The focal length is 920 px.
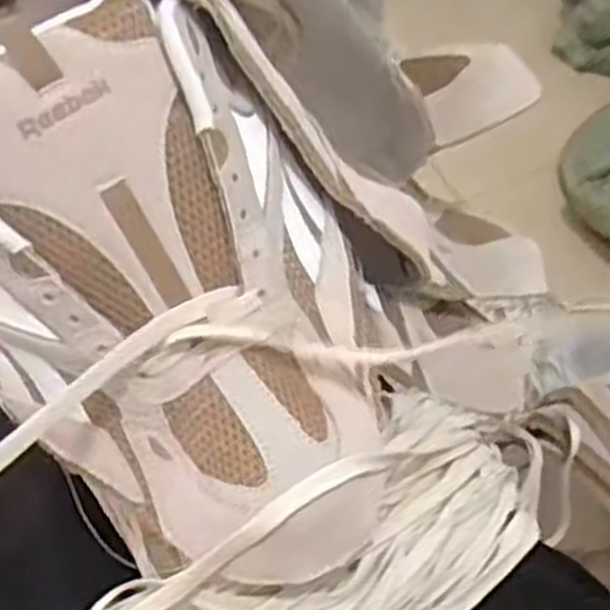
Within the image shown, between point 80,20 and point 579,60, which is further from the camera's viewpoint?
point 579,60

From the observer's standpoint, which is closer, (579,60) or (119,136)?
(119,136)

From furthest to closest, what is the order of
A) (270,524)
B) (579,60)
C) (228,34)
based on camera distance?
1. (579,60)
2. (228,34)
3. (270,524)

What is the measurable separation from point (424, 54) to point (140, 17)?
259 millimetres

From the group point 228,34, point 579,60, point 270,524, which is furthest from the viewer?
point 579,60

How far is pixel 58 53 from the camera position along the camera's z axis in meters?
0.326

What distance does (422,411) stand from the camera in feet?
1.488

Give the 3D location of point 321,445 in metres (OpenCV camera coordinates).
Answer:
(0.006, 0.053, 0.340)

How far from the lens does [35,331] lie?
345 millimetres

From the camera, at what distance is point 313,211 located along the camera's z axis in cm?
40.2

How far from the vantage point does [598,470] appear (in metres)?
0.659

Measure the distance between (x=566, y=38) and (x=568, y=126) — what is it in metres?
0.147

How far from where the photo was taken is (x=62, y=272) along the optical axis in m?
0.335

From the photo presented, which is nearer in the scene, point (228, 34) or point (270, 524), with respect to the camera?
point (270, 524)

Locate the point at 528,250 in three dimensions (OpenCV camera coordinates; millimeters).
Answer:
(143, -33, 603)

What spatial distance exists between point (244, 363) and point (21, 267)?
0.088 m

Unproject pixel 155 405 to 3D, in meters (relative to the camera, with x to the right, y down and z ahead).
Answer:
(-0.058, 0.039, 0.350)

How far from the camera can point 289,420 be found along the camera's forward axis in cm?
34.0

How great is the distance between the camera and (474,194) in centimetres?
111.0

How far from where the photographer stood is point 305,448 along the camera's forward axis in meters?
0.336

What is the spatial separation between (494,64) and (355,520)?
1.045 ft

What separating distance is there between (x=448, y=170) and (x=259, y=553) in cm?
82.1

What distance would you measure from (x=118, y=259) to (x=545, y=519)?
449 mm
